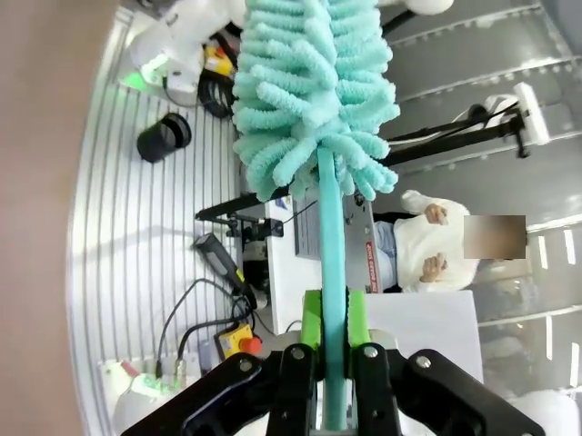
<question>Is the gap between the camera and the spot at (306,222) smaller than 1500 mm?</question>
<answer>yes</answer>
<question>Please give distance of the spot at (51,104) from the spot at (473,31).</question>
<answer>2819 mm</answer>
<question>Can you tell how far the spot at (473,31) is from the camera?</question>
<answer>2046 mm</answer>
<question>Compute the depth of the spot at (416,84) in camera coordinates.</question>
<answer>2367 mm</answer>
